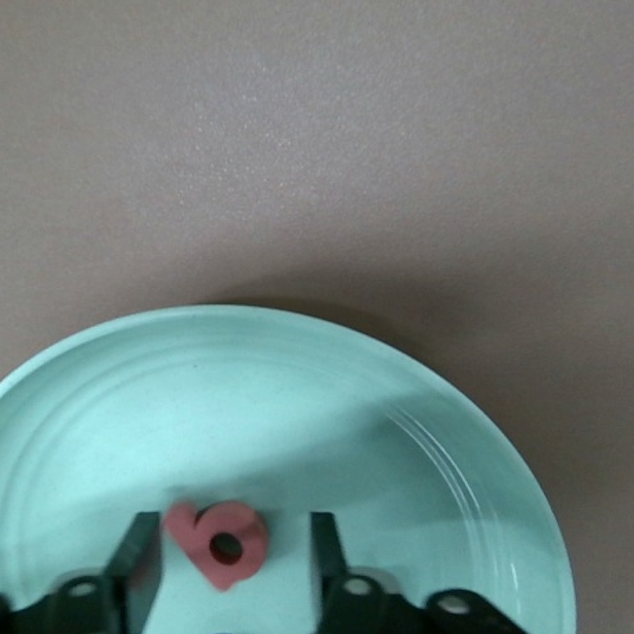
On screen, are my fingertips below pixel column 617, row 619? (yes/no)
No
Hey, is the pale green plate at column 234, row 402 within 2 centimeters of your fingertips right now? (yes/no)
No
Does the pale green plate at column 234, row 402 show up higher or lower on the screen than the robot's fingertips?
Higher
